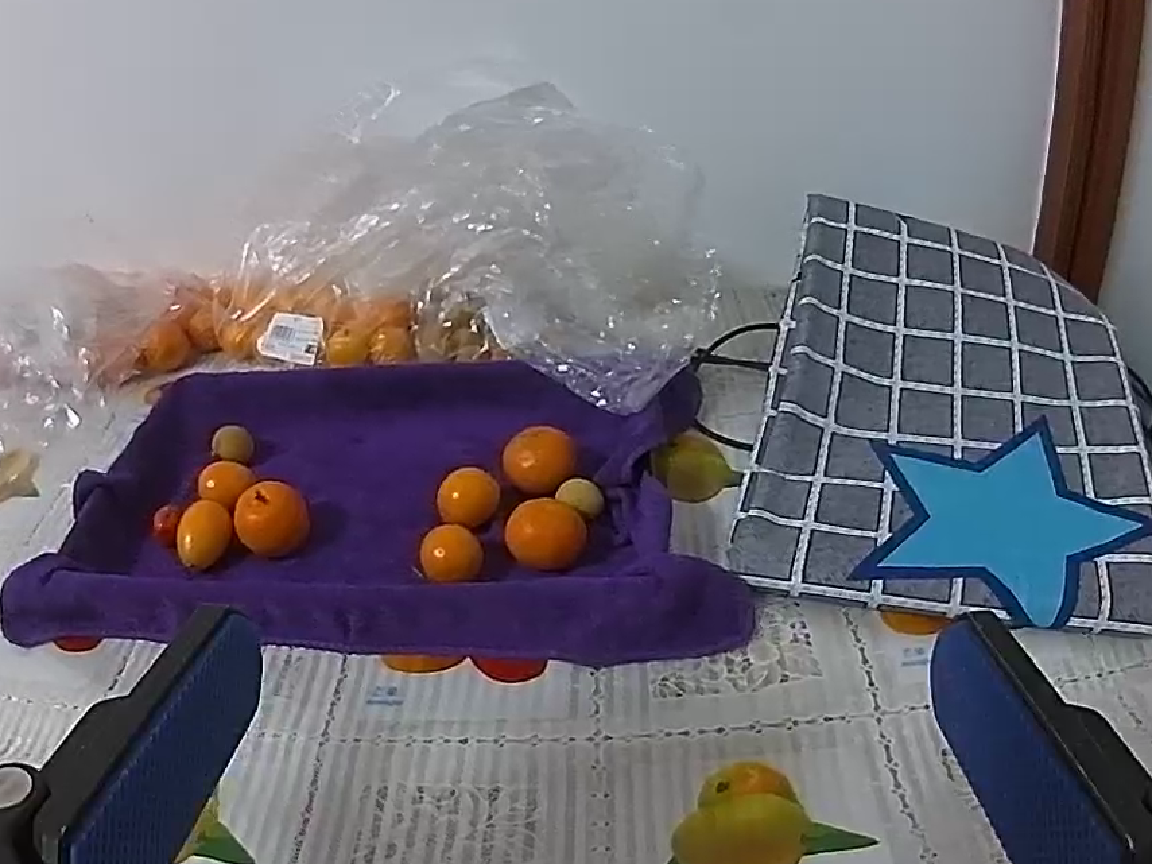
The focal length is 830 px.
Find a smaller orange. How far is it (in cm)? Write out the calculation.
Position in the image: (547, 531)
Edges: (504, 535), (586, 535)
Size in the image = 586 - 504 = 82 px
Physical size ≈ 4.1 cm
Distance = focal length × physical size / size in the image = 830 × 4.1 / 82 = 41.5 cm
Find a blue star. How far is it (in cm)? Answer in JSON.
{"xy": [996, 519], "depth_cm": 39.9}
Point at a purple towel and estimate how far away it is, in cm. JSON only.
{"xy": [367, 445], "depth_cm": 52.1}
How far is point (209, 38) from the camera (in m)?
0.59
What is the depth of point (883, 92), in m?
0.62
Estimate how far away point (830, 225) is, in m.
0.57
